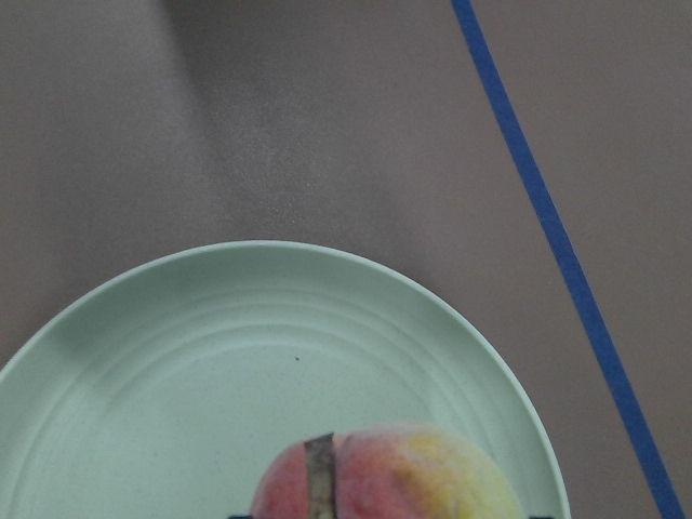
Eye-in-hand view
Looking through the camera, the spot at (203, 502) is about 0.200 m away.
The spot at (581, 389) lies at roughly 0.221 m from the camera.
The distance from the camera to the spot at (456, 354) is 0.201 m.
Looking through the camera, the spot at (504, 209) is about 0.236 m away.
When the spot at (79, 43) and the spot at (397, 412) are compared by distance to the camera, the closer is the spot at (397, 412).
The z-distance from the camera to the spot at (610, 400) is 0.221 m.
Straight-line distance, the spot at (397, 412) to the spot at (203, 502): 0.086 m.
